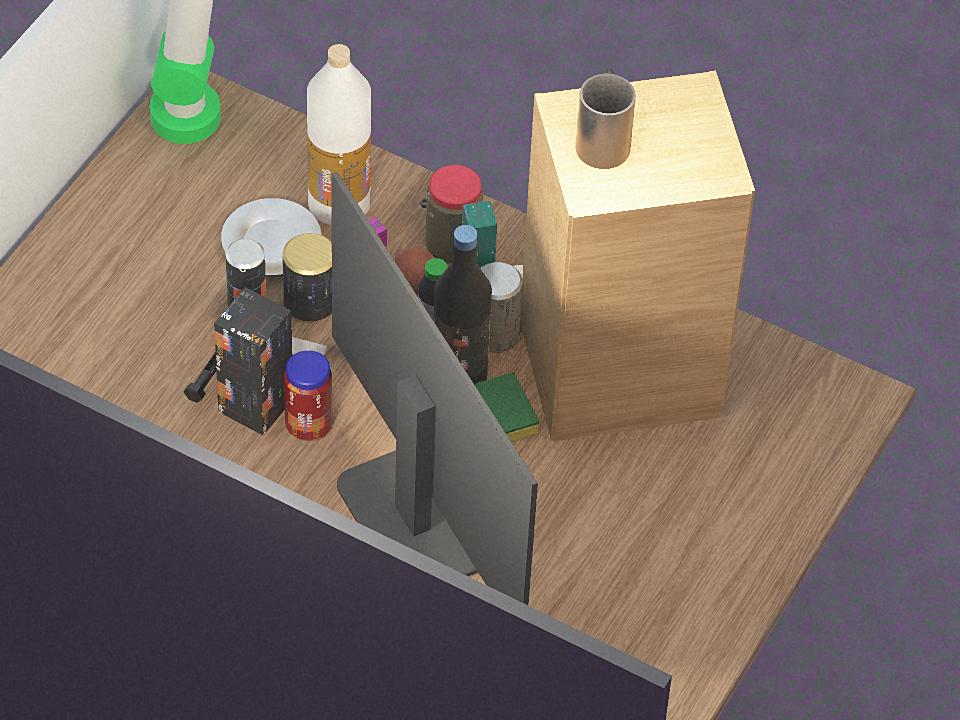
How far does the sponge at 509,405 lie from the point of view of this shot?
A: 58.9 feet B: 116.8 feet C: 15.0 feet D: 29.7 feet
C
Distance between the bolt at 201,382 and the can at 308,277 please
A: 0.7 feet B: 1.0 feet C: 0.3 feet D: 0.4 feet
A
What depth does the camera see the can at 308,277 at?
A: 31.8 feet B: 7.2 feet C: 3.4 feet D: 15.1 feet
D
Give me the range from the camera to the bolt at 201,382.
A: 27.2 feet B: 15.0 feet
B
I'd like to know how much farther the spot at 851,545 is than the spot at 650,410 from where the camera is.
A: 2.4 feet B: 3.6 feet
A
